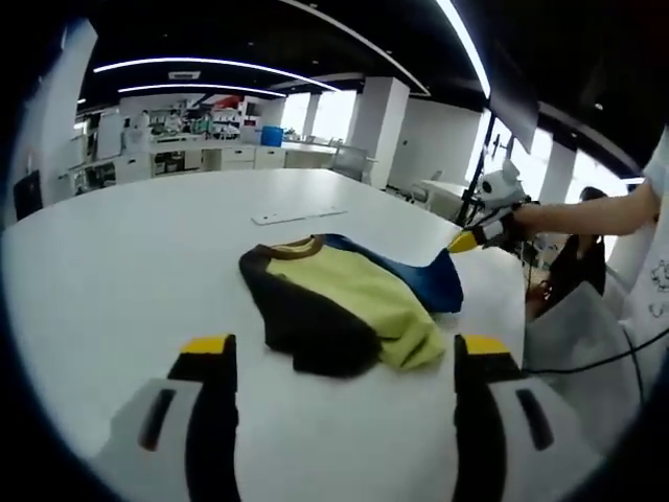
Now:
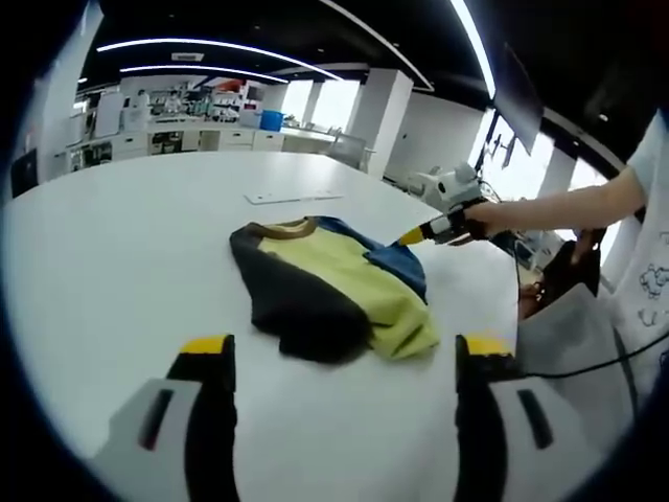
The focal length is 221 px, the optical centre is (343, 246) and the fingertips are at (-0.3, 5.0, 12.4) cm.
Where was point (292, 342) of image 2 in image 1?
[304, 360]
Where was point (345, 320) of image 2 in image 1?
[354, 336]
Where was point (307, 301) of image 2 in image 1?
[317, 320]
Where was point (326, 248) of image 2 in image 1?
[333, 266]
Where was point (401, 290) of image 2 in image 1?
[407, 303]
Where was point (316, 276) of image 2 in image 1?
[323, 295]
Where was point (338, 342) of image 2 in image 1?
[348, 357]
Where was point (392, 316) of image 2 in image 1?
[398, 329]
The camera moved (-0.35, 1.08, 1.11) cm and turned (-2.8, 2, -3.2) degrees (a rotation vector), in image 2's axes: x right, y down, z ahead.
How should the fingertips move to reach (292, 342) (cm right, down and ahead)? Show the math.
Match in image 1: (304, 360)
Lens distortion: too large to triangulate
Depth ~ 19.8 cm
Right of the camera ~ -5.0 cm
Down from the camera ~ 9.4 cm
Offset = (right, down, depth) - fingertips = (-5.0, 9.4, 19.8) - (-0.3, 5.0, 12.4) = (-4.7, 4.4, 7.4) cm
Between the fingers? no
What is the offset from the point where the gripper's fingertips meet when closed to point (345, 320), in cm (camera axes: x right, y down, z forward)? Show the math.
Match in image 1: (354, 336)
Lens distortion: small
Corrected for the turn = (354, 336) rotated by (2.8, -2, 3.2) degrees = (342, 324)
Disparity in y = 324 - 320 = 4 px, too small to triangulate
Depth ~ 20.3 cm
Right of the camera ~ 0.2 cm
Down from the camera ~ 7.0 cm
Offset = (right, down, depth) - fingertips = (0.2, 7.0, 20.3) - (-0.3, 5.0, 12.4) = (0.5, 2.0, 7.9) cm
Between the fingers? no
